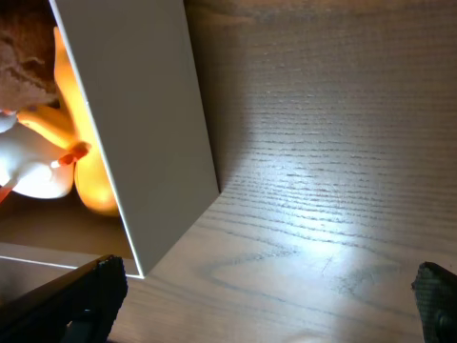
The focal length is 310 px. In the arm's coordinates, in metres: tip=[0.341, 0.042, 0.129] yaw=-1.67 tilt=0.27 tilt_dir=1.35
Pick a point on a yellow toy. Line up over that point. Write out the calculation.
Yellow toy: at (68, 131)
Where the gripper would land: (320, 145)
Gap right in the picture: about -0.154 m
Gap up in the picture: about 0.016 m
Picture right, in the arm's axes = (cos(yaw), sin(yaw)) = (cos(-1.67), sin(-1.67)) = (-0.099, -0.995)
Picture up, in the arm's axes = (-sin(yaw), cos(yaw)) = (0.995, -0.099)
Move = gap right * picture right + gap up * picture up = -0.154 * (-0.099, -0.995) + 0.016 * (0.995, -0.099) = (0.031, 0.152) m
Target = tip + move = (0.341, 0.042) + (0.031, 0.152) = (0.372, 0.194) m
Length of the move = sqrt(0.031^2 + 0.152^2) = 0.155 m
Lined up already (within 0.02 m)? 0.155 >= 0.02, so no
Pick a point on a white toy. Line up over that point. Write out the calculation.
White toy: at (21, 155)
Where the gripper would land: (320, 145)
Gap right in the picture: about -0.178 m
Gap up in the picture: about 0.003 m
Picture right, in the arm's axes = (cos(yaw), sin(yaw)) = (cos(-1.67), sin(-1.67)) = (-0.099, -0.995)
Picture up, in the arm's axes = (-sin(yaw), cos(yaw)) = (0.995, -0.099)
Move = gap right * picture right + gap up * picture up = -0.178 * (-0.099, -0.995) + 0.003 * (0.995, -0.099) = (0.021, 0.177) m
Target = tip + move = (0.341, 0.042) + (0.021, 0.177) = (0.362, 0.219) m
Length of the move = sqrt(0.021^2 + 0.177^2) = 0.178 m
Lined up already (within 0.02 m)? 0.178 >= 0.02, so no
